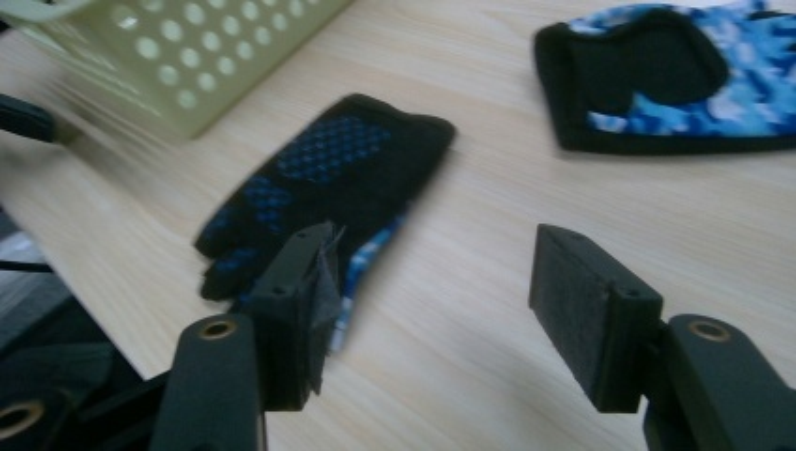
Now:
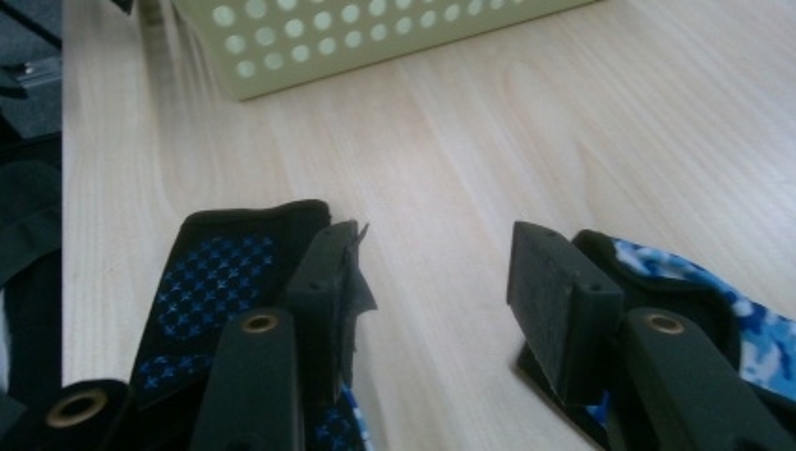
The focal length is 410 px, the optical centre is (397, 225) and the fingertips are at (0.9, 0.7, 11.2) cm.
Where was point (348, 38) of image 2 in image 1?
[258, 36]
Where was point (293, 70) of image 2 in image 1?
[227, 84]
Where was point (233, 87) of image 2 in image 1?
[181, 125]
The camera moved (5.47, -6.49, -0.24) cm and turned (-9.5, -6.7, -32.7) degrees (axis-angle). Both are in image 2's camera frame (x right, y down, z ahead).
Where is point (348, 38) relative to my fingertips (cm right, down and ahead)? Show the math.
In image 1: (258, 36)
Lens distortion: small
With the camera's turn undone = (258, 36) rotated by (9.5, 6.7, 32.7) degrees = (449, -84)
Parallax in y = -84 - 38 = -122 px
Pixels from centre = -84 - 225 = -309 px
Depth = (focal length × move down - pixels from centre × move ahead) / parallax = (410 × (-6.49) - (-309) × (-0.24)) / (-122) = (-2660.9 - 74.16) / (-122) = -2735.06 / (-122) = 22.4 cm
Right of the camera = (x - centre x) × depth / focal length = (348 - 397) × 22.4 / 410 = -2.7 cm
Down from the camera = (y - centre y) × depth / focal length = (38 - 225) × 22.4 / 410 = -10.2 cm
From the fingertips = (right, down, depth) - fingertips = (-2.7, -10.2, 22.4) - (0.9, 0.7, 11.2) = (-3.6, -10.9, 11.2) cm
If I closed now, would that point be between the fingertips? no
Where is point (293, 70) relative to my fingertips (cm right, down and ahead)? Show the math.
In image 1: (227, 84)
Lens distortion: small
With the camera's turn undone = (227, 84) rotated by (9.5, 6.7, 32.7) degrees = (393, -51)
Parallax in y = -51 - 70 = -121 px
Pixels from centre = -51 - 225 = -276 px
Depth = (focal length × move down - pixels from centre × move ahead) / parallax = (410 × (-6.49) - (-276) × (-0.24)) / (-121) = (-2660.9 - 66.24) / (-121) = -2727.14 / (-121) = 22.5 cm
Right of the camera = (x - centre x) × depth / focal length = (293 - 397) × 22.5 / 410 = -5.7 cm
Down from the camera = (y - centre y) × depth / focal length = (70 - 225) × 22.5 / 410 = -8.5 cm
From the fingertips = (right, down, depth) - fingertips = (-5.7, -8.5, 22.5) - (0.9, 0.7, 11.2) = (-6.6, -9.2, 11.3) cm
If I closed now, would that point be between the fingertips? no
